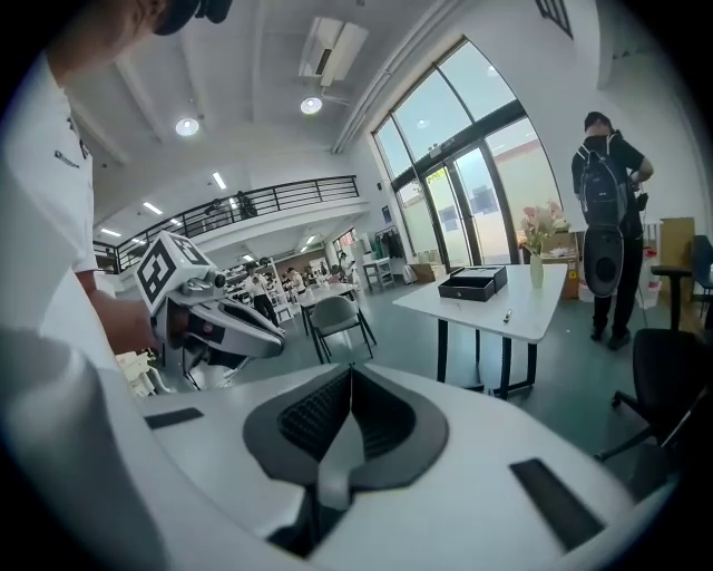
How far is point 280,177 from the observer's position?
417.0cm

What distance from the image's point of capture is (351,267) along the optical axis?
5.513m

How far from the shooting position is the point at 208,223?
336.4 centimetres

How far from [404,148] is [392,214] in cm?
175.9

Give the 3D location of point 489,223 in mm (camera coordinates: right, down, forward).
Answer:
(2579, -1103, 2608)

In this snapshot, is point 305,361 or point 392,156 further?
point 392,156

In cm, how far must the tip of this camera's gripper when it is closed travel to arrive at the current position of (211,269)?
21.1

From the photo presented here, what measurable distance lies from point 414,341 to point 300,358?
1515mm

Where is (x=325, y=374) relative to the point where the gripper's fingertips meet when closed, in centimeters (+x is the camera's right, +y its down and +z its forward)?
(-1.0, 0.3, -1.2)

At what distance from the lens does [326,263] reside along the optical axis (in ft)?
19.093

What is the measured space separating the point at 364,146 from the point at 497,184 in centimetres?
378.0

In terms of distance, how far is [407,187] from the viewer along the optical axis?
3970 mm

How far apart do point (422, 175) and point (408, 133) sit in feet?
3.931

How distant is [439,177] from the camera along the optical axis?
10.285 feet

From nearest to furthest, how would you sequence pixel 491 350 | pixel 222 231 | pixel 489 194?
pixel 491 350 → pixel 489 194 → pixel 222 231

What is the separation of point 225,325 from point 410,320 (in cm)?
237.4

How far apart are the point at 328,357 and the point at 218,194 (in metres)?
5.042

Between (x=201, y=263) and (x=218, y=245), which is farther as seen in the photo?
(x=218, y=245)

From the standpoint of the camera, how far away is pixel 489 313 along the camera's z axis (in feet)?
1.548

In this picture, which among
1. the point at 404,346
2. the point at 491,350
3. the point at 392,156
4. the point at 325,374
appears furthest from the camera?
the point at 392,156

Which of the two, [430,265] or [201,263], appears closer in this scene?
[201,263]

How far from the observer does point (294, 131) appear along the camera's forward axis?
3.983 metres

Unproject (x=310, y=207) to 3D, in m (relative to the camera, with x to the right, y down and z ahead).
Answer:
(-1.205, -2.028, 4.358)

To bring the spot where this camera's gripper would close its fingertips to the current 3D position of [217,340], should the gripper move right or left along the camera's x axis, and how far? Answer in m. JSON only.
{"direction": "left", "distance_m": 0.136}

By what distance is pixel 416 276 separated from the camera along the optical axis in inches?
160.65

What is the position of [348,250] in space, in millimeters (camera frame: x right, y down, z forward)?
(-203, -1073, 5725)

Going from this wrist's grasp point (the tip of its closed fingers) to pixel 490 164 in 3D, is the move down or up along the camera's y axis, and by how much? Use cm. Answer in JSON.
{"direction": "up", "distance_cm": 211.4}
